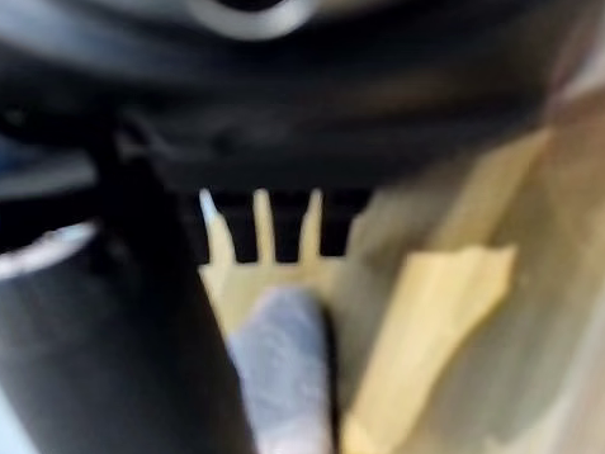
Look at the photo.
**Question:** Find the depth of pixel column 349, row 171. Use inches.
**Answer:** 2.6 inches

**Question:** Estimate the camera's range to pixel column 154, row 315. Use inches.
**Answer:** 2.4 inches

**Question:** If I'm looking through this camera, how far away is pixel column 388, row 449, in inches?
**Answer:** 4.3 inches

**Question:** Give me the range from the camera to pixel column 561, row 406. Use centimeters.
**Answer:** 7.6 centimeters

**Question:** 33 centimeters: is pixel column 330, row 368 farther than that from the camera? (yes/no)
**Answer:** no

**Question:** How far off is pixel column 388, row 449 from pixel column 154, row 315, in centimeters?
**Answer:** 8.8 centimeters

